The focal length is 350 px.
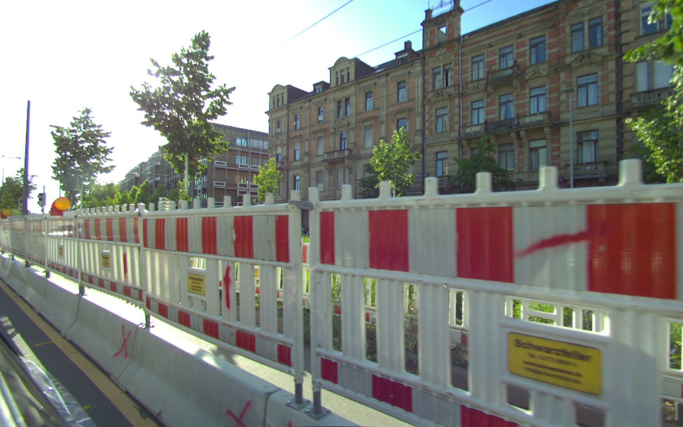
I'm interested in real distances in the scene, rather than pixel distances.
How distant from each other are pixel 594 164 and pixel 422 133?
26944 mm

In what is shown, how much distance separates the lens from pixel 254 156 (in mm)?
77689

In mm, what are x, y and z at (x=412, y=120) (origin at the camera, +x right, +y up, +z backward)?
(316, 367, -1466)

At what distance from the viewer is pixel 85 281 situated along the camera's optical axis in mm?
8818

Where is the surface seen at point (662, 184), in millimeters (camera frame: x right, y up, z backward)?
(16113, 1329, -17541)

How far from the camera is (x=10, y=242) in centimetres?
909

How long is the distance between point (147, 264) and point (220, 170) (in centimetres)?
742

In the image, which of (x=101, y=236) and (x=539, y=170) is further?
(x=539, y=170)

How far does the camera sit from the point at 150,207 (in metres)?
76.3

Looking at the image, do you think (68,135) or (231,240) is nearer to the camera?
(68,135)

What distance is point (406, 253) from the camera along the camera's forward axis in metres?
14.1

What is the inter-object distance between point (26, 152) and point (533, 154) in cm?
3690

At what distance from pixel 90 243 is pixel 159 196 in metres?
71.1

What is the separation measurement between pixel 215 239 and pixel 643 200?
2607 centimetres

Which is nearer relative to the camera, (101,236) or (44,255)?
(101,236)

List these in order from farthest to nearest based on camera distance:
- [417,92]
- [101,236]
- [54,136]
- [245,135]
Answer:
[54,136]
[101,236]
[245,135]
[417,92]

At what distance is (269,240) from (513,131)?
63.8ft

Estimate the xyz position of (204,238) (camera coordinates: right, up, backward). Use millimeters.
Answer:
(-10079, -1945, -27151)

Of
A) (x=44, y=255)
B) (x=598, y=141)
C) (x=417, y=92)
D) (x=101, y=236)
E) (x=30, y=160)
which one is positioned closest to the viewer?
(x=417, y=92)

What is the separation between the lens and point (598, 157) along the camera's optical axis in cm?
2404

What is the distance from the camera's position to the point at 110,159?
52.3 ft

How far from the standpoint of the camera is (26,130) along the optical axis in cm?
2507

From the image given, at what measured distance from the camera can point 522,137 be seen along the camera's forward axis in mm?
26637
